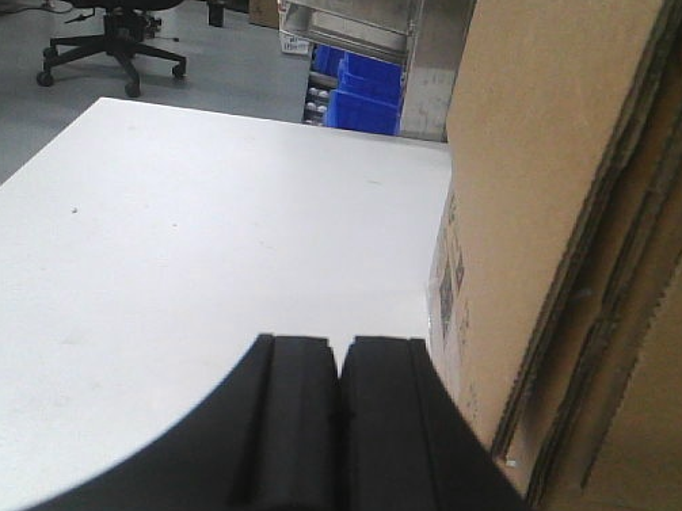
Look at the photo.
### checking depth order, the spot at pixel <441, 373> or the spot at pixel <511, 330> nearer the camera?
the spot at pixel <511, 330>

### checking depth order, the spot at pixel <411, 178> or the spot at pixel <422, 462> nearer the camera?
the spot at pixel <422, 462>

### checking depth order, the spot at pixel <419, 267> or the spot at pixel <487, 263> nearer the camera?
the spot at pixel <487, 263>

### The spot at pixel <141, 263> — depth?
around 448 millimetres

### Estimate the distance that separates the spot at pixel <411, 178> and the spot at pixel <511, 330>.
around 469 millimetres

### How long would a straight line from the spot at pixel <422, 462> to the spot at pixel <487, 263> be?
around 144 millimetres

